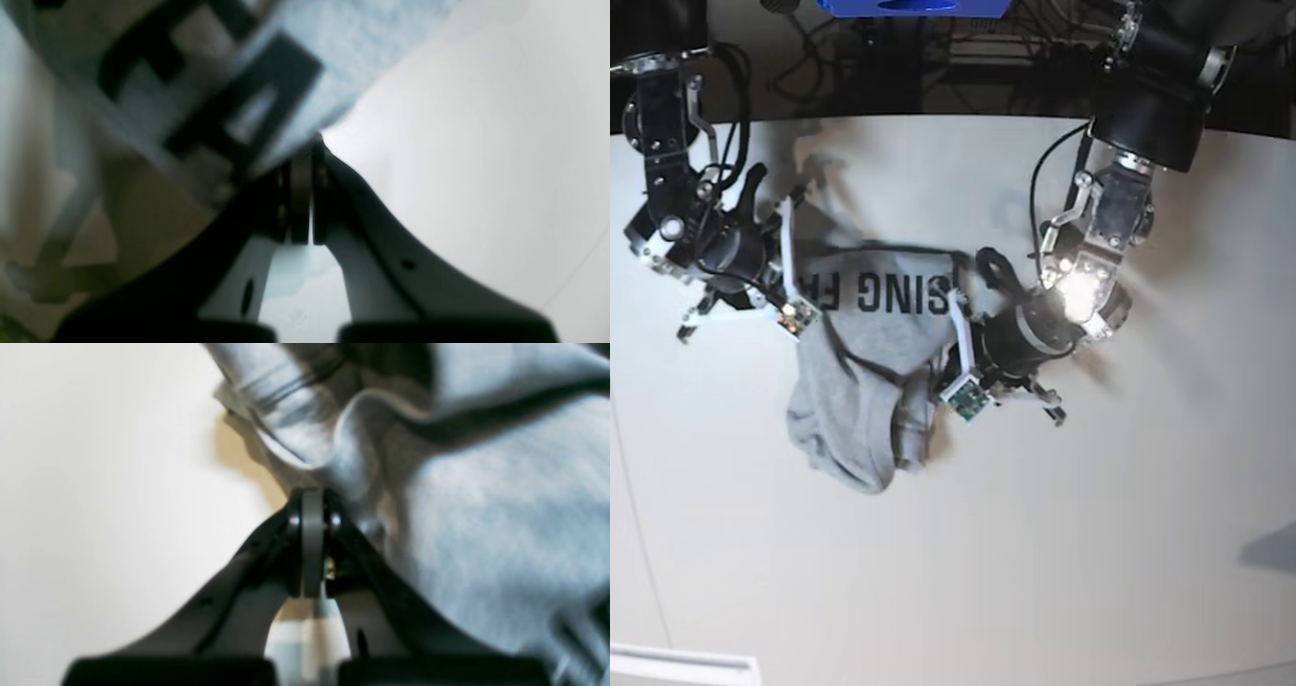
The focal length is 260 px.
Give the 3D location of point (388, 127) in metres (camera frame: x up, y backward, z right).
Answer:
(0.022, -0.131, 0.042)

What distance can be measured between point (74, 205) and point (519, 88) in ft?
0.74

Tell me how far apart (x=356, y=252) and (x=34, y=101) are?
0.12m

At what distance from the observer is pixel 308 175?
9.3cm

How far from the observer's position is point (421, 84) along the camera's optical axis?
130 mm

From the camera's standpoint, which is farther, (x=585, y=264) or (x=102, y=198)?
(x=585, y=264)

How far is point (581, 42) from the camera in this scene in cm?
15.0

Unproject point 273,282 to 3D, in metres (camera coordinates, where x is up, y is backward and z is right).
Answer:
(-0.057, -0.135, -0.017)

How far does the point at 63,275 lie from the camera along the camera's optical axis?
108 millimetres

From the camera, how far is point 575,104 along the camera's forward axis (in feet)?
0.53

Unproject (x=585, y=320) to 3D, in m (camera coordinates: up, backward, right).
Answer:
(-0.134, -0.229, 0.252)

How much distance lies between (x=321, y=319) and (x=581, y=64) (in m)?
0.22

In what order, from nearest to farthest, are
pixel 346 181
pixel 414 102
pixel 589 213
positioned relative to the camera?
1. pixel 346 181
2. pixel 414 102
3. pixel 589 213

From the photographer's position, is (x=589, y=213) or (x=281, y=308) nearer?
(x=281, y=308)

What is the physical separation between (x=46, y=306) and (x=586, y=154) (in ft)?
1.04

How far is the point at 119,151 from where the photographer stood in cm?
10.2

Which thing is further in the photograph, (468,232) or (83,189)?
(468,232)

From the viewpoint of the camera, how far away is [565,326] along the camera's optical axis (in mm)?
221

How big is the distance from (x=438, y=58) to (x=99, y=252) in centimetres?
17.8

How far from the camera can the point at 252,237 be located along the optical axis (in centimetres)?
6.9

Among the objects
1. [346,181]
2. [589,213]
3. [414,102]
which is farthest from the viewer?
[589,213]

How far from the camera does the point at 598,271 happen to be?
21.6 cm

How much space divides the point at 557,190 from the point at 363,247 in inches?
7.62
